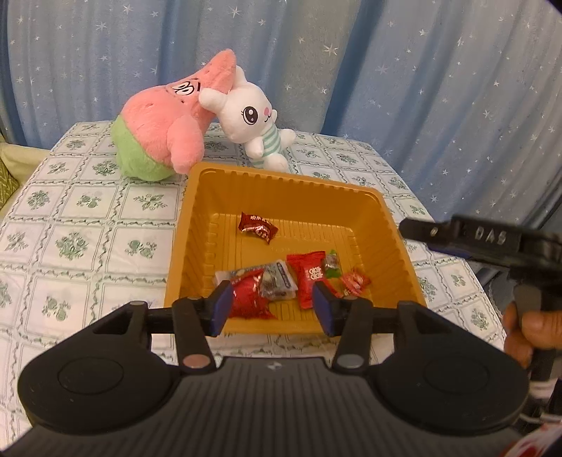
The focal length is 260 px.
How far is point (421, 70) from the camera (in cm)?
57.0
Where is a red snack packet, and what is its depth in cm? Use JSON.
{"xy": [250, 223], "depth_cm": 33.6}
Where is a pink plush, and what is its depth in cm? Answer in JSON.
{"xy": [167, 119], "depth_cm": 31.4}
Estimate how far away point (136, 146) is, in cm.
31.2
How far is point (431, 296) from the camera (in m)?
0.342
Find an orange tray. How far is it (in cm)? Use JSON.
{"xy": [317, 214], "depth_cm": 37.7}
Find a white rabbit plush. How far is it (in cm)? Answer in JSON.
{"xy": [244, 113], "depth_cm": 36.5}
